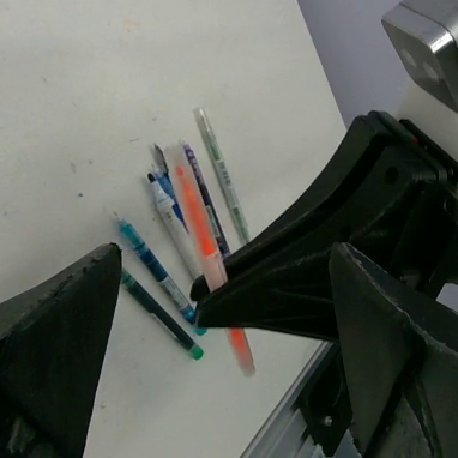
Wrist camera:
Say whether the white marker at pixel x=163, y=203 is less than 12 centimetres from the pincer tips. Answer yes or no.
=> no
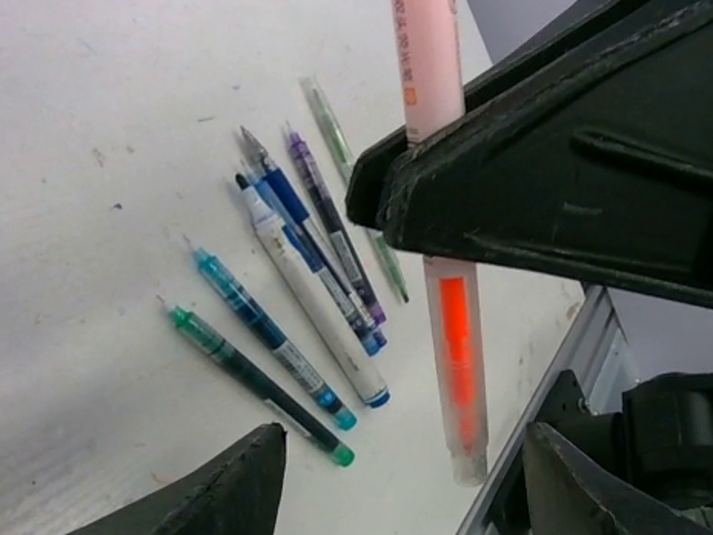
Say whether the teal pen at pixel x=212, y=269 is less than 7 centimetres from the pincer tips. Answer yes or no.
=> no
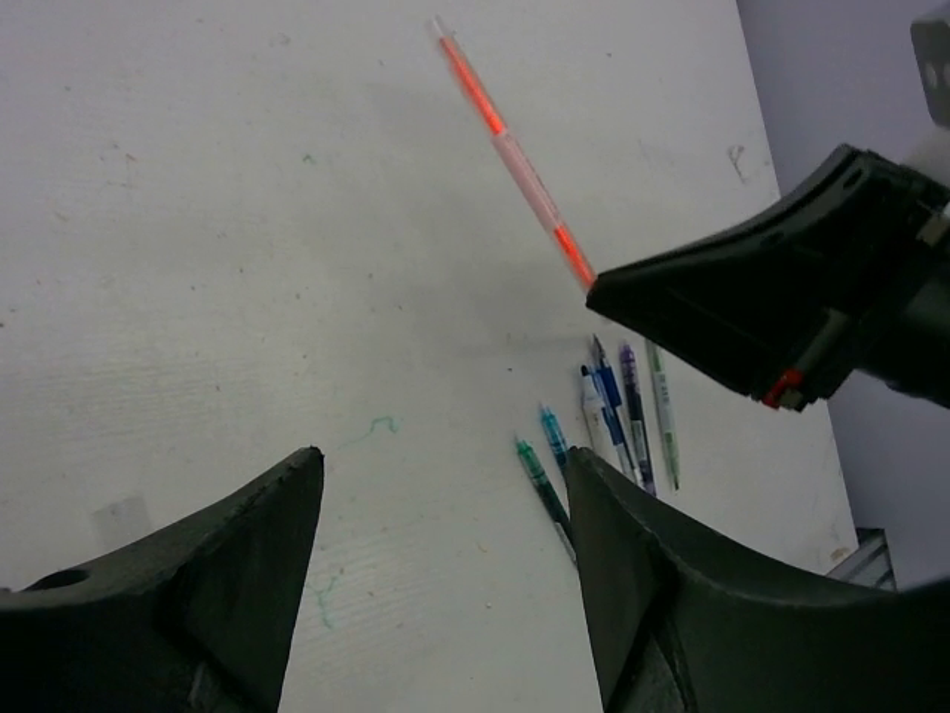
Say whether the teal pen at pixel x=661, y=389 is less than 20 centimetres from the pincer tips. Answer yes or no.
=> no
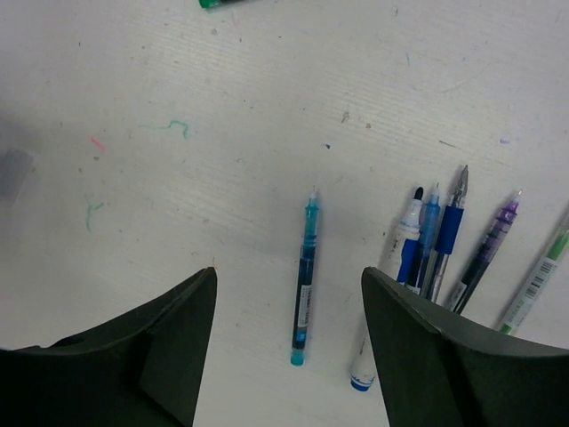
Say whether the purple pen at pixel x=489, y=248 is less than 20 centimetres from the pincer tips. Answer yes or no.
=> yes
